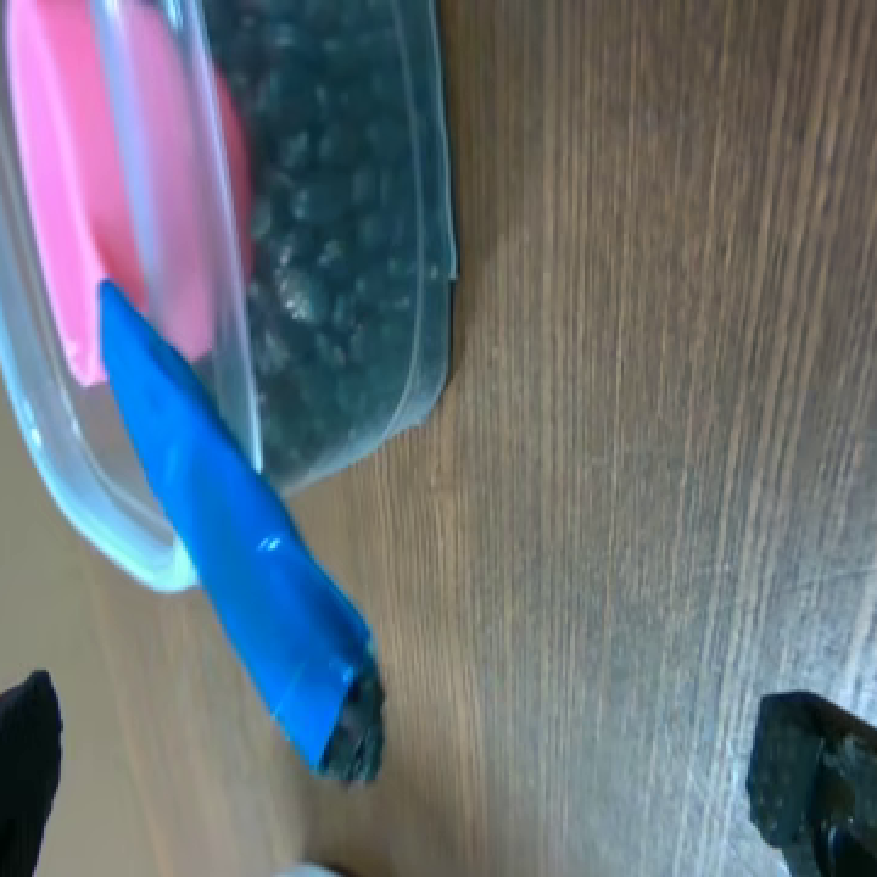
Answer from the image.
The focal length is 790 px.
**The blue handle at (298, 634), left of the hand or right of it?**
Left.

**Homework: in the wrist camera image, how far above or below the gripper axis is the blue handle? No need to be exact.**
2 cm up.

